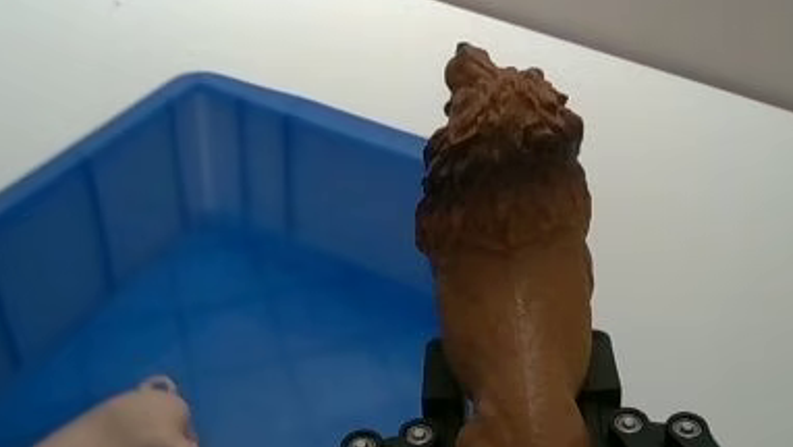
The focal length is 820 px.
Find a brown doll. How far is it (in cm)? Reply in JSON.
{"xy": [511, 254], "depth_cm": 15.2}
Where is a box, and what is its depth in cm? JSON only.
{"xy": [239, 98], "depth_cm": 33.8}
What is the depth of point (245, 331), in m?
0.32
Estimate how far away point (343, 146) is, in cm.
33.0
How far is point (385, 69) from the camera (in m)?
0.50
